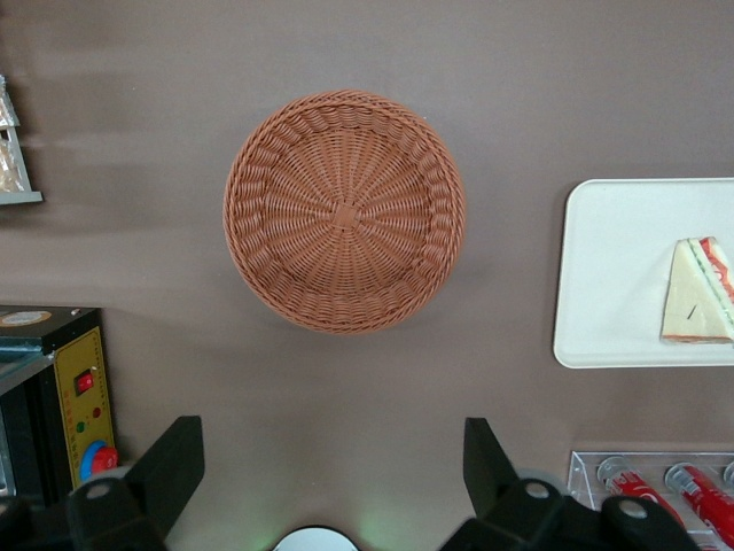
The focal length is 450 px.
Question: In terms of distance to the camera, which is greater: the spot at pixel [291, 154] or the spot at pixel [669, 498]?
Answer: spot at pixel [669, 498]

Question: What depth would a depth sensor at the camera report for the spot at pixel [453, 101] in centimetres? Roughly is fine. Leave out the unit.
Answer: 56

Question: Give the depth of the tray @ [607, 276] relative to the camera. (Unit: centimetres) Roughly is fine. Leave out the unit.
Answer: 61

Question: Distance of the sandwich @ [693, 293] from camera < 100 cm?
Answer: yes

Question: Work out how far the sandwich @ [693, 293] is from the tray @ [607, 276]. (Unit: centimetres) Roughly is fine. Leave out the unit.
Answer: 10

